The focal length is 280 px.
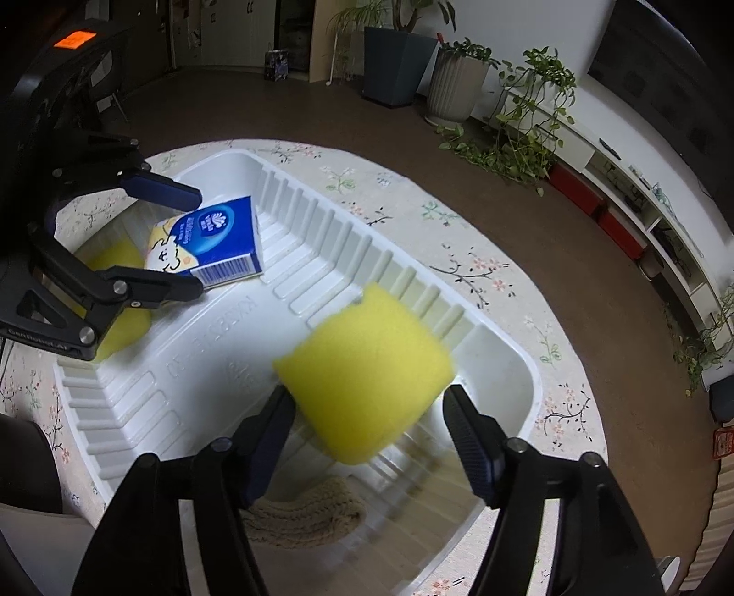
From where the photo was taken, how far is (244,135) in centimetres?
109.0

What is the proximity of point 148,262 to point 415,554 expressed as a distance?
0.20 metres

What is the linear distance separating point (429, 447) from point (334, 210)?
0.14 meters

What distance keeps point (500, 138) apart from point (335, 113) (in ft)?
3.08

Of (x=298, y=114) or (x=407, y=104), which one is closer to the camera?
(x=298, y=114)

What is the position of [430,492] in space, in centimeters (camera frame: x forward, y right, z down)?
(11.1, 2.9, 8.2)

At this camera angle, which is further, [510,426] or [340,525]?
[510,426]

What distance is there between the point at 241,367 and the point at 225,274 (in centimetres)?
5.5

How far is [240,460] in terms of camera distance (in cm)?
6.6

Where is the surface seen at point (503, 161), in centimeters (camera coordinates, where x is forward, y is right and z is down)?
(114.2, 68.4, -79.3)

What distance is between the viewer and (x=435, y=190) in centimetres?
100.1

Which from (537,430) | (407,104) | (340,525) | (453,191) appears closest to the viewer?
(340,525)

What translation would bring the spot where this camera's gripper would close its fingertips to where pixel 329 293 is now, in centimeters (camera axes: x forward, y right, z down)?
(3.3, -2.3, -5.1)

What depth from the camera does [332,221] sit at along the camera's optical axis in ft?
0.51

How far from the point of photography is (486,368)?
13.7cm

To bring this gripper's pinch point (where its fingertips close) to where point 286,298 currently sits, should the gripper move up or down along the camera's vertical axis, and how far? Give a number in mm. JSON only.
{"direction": "up", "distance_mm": 48}

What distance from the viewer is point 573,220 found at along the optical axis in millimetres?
1099

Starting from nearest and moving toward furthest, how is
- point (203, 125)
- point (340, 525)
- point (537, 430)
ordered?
1. point (340, 525)
2. point (537, 430)
3. point (203, 125)

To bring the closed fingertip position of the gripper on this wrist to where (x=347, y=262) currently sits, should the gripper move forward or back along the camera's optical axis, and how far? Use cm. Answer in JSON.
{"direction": "forward", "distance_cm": 3.3}

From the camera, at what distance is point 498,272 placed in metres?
0.19

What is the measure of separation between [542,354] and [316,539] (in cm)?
17.0

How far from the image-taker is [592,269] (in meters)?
0.95

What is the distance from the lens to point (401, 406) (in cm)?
11.1

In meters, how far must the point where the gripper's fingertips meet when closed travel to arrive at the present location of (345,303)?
0.06

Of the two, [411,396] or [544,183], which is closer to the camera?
[411,396]

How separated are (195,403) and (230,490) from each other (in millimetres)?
85

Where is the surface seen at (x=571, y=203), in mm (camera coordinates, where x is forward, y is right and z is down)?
(1182, 1146, -649)
